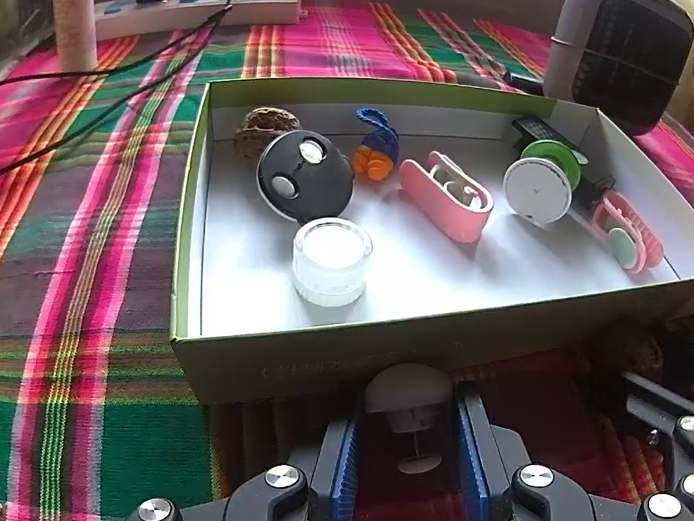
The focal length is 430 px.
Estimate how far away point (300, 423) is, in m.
0.121
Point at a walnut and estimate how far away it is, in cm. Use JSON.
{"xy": [267, 130], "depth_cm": 16.8}
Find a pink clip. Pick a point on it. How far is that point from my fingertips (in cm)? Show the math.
Where the fingertips would meet: pixel (406, 397), depth ≈ 13.1 cm
Pink clip: pixel (447, 195), depth ≈ 17.4 cm
Ahead = object depth - fingertip depth = 17.4 - 13.1 = 4.3 cm
Right of the fingertips ≈ 1.7 cm
Down from the fingertips ≈ -7.2 cm
Distance = √(ahead² + right² + down²) = √(4.3² + 1.7² + (-7.2)²) = 8.6 cm
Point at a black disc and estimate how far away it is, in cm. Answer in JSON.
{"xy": [305, 175], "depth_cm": 16.1}
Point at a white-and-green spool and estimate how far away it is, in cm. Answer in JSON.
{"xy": [542, 184], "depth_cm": 18.8}
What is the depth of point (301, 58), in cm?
28.2
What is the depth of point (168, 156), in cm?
18.4
